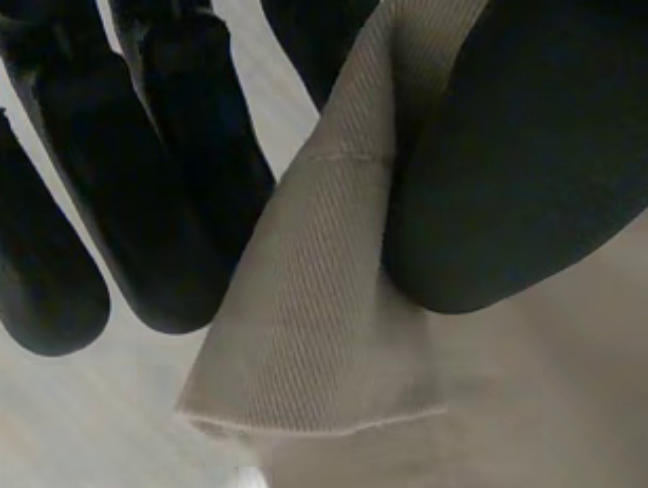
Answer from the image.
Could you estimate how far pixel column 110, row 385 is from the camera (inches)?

21.7 in

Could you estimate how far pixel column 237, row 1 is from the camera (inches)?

23.0 in

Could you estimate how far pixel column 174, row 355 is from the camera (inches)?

22.2 in

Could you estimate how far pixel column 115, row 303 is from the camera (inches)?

21.9 in

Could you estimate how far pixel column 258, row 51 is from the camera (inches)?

23.0 in

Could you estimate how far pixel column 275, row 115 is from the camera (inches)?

23.1 in

